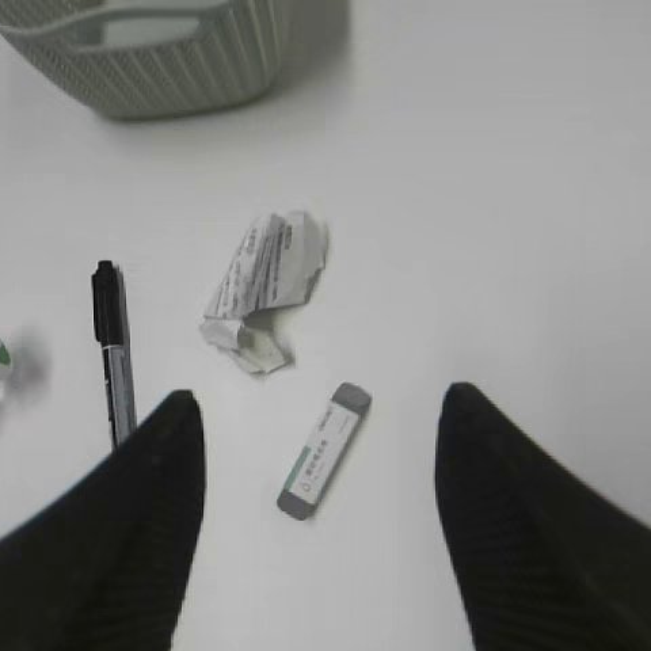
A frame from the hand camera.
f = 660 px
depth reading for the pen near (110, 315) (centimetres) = 33.5
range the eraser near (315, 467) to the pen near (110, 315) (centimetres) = 13.0
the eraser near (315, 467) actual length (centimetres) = 6.4
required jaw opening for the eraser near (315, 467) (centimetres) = 1.7
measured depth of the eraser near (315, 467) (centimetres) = 29.4
